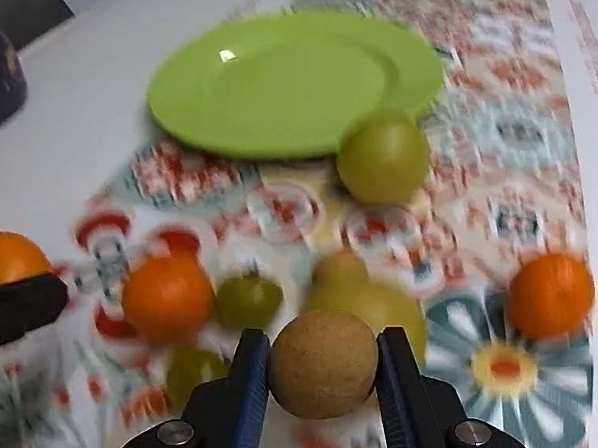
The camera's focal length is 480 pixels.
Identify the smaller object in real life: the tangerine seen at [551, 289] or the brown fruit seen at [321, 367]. The brown fruit
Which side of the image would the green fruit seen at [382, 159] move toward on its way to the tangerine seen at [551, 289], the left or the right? Right
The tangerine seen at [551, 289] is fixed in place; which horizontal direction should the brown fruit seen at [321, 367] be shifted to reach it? Right
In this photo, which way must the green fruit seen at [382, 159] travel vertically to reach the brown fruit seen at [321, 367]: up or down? Down
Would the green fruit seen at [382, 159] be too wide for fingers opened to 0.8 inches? Yes
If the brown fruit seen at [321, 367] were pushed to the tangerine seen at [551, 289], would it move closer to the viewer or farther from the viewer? Farther
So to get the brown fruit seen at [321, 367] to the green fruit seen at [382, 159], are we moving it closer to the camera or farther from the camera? Farther
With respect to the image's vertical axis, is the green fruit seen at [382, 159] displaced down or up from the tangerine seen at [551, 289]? Up
